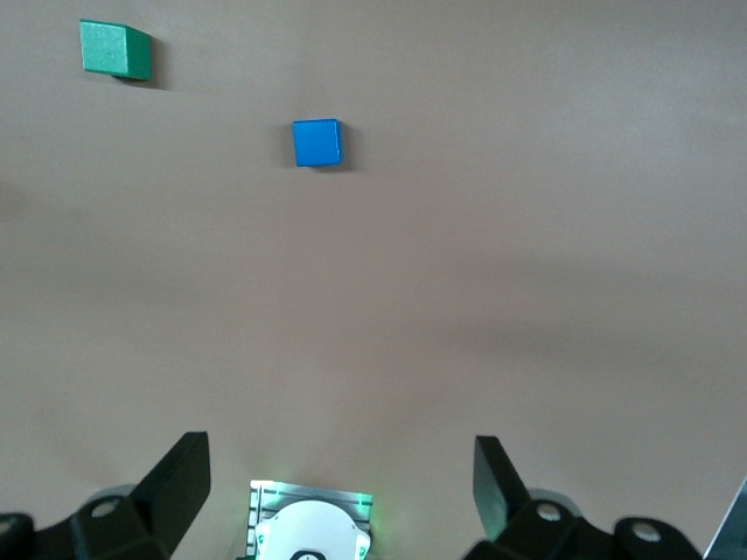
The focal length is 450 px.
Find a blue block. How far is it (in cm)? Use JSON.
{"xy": [318, 139], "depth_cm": 50.6}
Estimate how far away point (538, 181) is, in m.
0.562
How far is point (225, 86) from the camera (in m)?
0.530
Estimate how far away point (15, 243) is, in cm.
59.2
